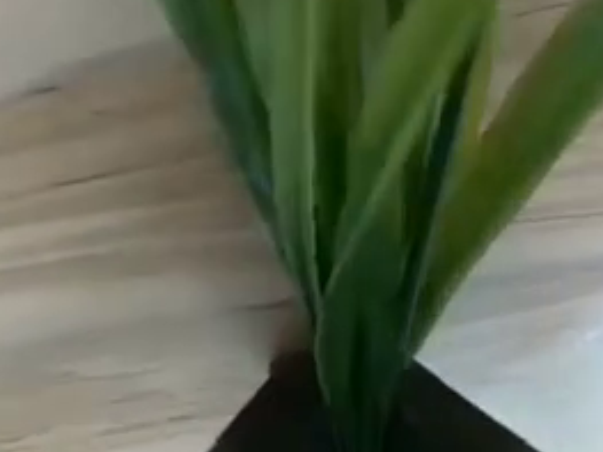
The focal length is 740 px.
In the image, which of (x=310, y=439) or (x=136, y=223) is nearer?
(x=310, y=439)

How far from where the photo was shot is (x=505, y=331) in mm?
115

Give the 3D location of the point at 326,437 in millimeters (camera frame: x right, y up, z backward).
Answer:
(3, -23, -79)

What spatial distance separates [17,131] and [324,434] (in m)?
0.054

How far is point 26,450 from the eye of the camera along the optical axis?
11.9 centimetres

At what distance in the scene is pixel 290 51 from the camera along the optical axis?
89mm

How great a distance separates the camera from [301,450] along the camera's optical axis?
0.237 feet

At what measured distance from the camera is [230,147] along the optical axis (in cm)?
9.8

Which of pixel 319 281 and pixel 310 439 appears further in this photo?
pixel 319 281

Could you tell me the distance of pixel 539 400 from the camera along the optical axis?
122mm

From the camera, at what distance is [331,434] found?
80 mm

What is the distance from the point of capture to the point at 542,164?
101mm

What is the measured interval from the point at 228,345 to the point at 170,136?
0.111 feet

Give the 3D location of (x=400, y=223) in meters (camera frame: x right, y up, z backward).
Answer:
(0.012, 0.000, -0.095)

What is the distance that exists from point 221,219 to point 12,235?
28mm

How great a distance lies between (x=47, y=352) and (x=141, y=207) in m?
0.029

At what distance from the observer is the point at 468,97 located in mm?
94

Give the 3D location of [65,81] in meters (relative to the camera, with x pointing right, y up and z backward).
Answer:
(-0.029, 0.018, -0.092)

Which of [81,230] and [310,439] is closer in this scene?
[310,439]

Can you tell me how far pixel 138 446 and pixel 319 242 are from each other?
0.051 meters
